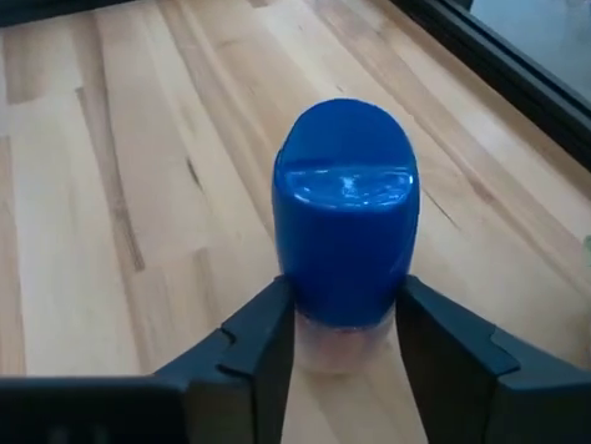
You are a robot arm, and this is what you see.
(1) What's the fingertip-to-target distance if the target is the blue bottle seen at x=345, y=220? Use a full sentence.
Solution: Right now, the blue bottle seen at x=345, y=220 is 26 millimetres from the gripper tips.
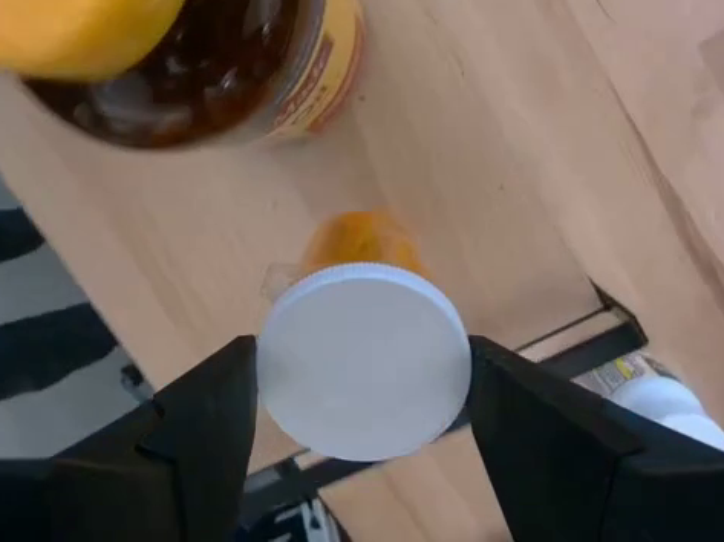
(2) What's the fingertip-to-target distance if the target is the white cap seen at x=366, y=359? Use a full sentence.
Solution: Right now, the white cap seen at x=366, y=359 is 9 millimetres from the gripper tips.
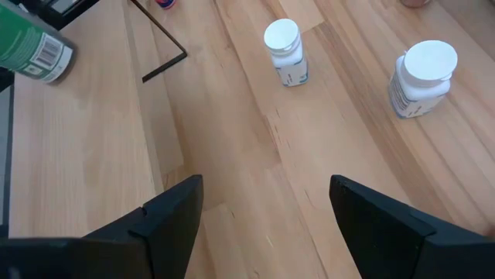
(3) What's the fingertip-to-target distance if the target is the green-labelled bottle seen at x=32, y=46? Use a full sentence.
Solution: Right now, the green-labelled bottle seen at x=32, y=46 is 307 millimetres from the gripper tips.
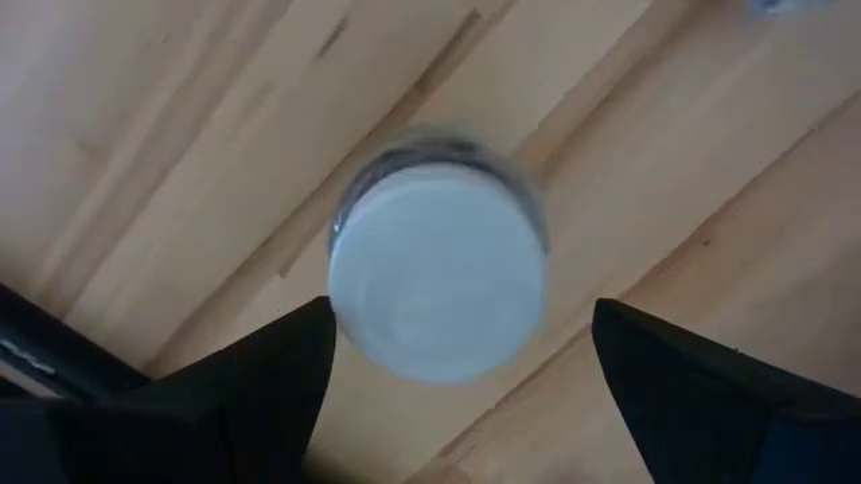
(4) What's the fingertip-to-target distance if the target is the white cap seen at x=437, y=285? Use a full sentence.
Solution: Right now, the white cap seen at x=437, y=285 is 20 millimetres from the gripper tips.
